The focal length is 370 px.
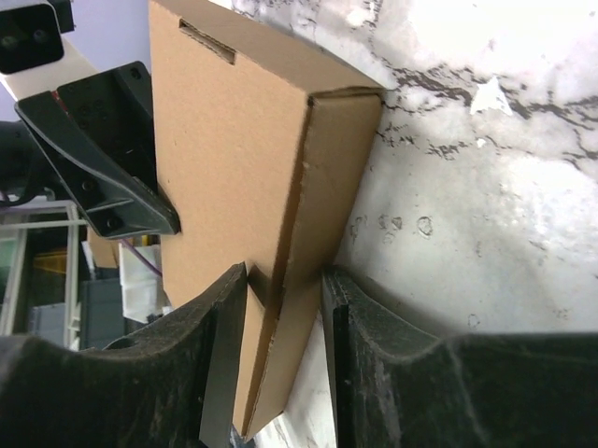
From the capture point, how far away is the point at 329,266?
0.139 m

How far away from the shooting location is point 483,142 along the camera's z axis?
0.282 ft

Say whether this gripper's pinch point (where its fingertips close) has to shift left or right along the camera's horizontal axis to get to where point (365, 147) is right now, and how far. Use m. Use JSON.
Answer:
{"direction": "right", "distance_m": 0.028}

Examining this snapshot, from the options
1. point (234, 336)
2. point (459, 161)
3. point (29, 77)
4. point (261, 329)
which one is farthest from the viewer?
point (29, 77)

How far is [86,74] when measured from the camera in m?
0.267

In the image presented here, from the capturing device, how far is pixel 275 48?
13.3cm

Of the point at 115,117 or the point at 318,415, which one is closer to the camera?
the point at 318,415

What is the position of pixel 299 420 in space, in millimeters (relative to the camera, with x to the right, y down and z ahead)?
(-1, 111, 208)

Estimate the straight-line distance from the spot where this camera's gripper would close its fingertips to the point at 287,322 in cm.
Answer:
2.6

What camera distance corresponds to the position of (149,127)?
26.5cm

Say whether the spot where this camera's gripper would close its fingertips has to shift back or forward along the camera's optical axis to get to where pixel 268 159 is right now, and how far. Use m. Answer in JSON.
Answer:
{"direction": "back", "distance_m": 0.028}

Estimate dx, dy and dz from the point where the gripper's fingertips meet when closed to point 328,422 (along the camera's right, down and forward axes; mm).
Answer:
(20, 76, 25)

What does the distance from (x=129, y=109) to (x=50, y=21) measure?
0.067m

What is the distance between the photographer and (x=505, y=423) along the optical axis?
0.030 meters

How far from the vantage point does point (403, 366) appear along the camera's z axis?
4.5 cm

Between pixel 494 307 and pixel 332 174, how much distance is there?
61 millimetres

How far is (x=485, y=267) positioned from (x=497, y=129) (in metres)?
0.033

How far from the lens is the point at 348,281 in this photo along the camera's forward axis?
0.120 m

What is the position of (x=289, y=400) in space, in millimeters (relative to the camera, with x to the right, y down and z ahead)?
(-7, 105, 218)

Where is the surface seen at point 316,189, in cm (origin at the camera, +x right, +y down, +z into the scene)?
(0.5, -1.2, 11.9)

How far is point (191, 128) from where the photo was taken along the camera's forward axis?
170 millimetres

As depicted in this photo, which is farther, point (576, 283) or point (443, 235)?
point (443, 235)

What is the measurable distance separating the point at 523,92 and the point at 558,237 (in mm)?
31

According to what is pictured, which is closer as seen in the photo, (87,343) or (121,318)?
(87,343)

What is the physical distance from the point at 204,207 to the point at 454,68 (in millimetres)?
126

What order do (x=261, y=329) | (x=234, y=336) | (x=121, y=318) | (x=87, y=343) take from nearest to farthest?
(x=234, y=336)
(x=261, y=329)
(x=87, y=343)
(x=121, y=318)

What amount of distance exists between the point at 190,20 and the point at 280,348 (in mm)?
149
